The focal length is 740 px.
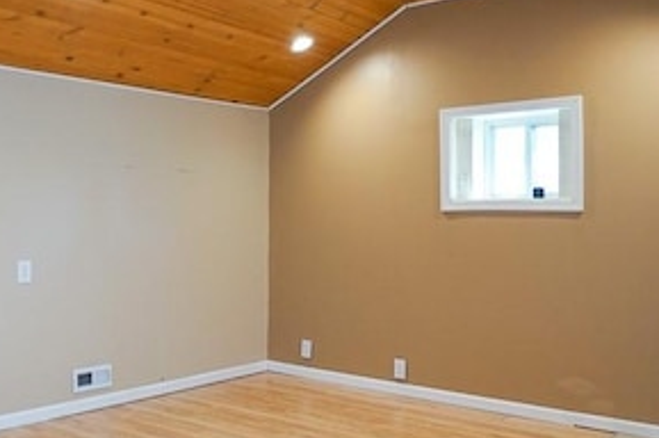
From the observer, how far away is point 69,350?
4.78 metres

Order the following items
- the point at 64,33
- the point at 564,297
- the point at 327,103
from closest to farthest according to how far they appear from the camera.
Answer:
the point at 64,33 < the point at 564,297 < the point at 327,103

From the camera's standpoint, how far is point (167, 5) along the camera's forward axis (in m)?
4.45

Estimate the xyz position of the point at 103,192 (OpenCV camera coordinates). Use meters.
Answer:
(-1.60, -0.19, 5.03)

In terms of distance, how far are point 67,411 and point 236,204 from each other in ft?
7.36

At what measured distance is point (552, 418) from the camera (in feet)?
16.9

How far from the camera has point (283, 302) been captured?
637 centimetres

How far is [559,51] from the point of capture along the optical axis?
520 cm

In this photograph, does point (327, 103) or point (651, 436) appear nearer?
point (651, 436)

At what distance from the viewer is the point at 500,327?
535 centimetres

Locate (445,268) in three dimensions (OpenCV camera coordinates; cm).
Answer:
(81, 36, 556)

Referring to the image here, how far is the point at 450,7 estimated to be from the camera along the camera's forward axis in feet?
18.4

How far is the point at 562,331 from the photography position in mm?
5162

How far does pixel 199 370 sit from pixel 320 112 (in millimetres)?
2337

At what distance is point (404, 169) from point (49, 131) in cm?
264

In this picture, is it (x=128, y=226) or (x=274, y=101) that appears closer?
(x=128, y=226)

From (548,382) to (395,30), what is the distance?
9.11 feet

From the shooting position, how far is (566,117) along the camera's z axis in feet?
17.0

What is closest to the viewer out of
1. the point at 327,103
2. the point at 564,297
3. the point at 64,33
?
the point at 64,33

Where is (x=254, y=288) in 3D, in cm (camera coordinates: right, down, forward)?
(-67, 61, 635)

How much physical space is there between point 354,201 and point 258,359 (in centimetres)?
164

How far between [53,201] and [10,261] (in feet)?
1.66
